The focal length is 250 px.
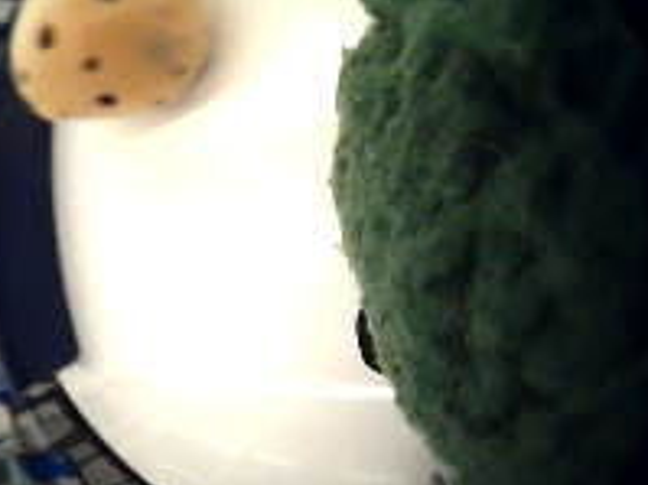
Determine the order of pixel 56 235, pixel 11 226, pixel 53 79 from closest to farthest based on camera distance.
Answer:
pixel 53 79, pixel 11 226, pixel 56 235

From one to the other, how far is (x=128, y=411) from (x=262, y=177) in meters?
0.293

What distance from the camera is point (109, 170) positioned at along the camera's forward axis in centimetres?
13.6

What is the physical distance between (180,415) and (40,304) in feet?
0.590

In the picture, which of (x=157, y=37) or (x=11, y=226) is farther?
(x=11, y=226)

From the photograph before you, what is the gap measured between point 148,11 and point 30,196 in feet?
0.734

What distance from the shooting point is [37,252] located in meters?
0.134

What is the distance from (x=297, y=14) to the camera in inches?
3.80

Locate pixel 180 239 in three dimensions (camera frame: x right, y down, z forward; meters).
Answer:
(-0.082, -0.001, 0.132)

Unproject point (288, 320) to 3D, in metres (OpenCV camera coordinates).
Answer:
(-0.016, 0.039, 0.128)

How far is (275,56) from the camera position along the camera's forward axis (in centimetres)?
10.3

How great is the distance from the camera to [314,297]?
0.402 ft

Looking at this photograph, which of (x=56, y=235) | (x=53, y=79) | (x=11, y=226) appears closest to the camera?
(x=53, y=79)

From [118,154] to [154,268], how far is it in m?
0.091

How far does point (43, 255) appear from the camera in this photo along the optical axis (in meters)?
0.142

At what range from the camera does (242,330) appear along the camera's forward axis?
134 mm

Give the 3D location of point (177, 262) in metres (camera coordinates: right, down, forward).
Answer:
(-0.086, 0.014, 0.135)

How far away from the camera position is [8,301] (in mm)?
99

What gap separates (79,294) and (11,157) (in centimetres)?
16.2

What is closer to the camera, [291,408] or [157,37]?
[157,37]

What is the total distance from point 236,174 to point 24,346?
0.267m

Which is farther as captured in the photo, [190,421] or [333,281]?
[190,421]

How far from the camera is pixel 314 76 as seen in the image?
0.102 meters
